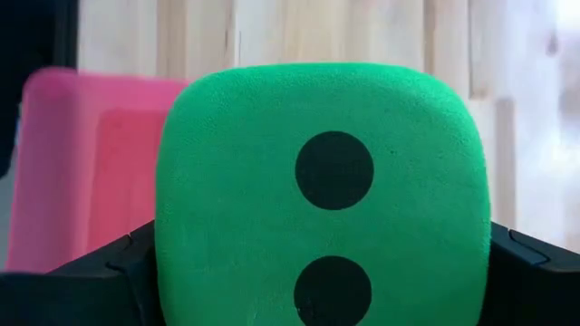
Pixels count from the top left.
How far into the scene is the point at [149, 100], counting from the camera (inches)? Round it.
Roughly 10 in.
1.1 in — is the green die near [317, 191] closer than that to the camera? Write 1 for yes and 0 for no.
0
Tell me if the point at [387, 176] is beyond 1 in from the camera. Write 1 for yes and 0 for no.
1
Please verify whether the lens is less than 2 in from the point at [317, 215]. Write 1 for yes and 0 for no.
0
